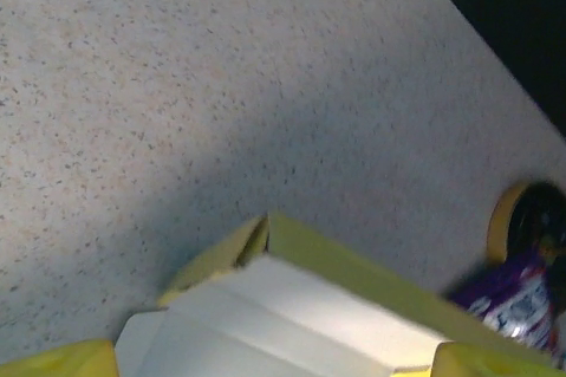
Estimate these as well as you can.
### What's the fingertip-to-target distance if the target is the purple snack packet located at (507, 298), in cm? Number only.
43.1

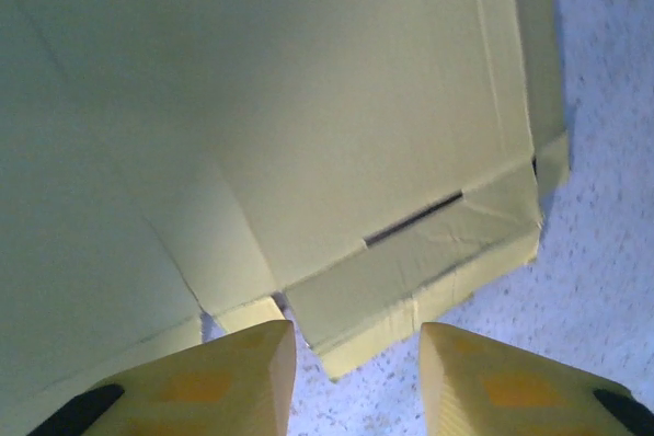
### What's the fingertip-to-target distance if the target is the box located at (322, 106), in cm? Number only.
9.9

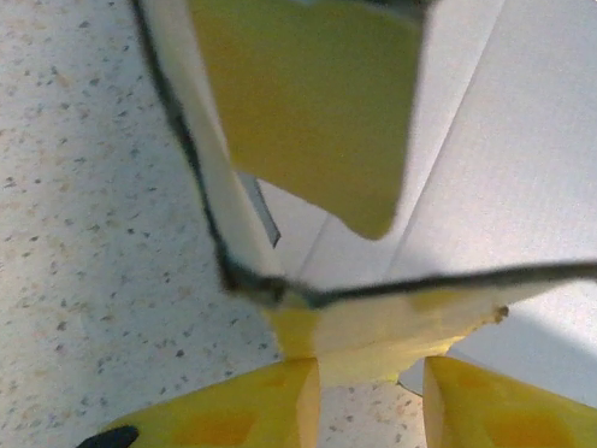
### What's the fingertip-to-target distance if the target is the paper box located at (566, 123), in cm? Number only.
16.9

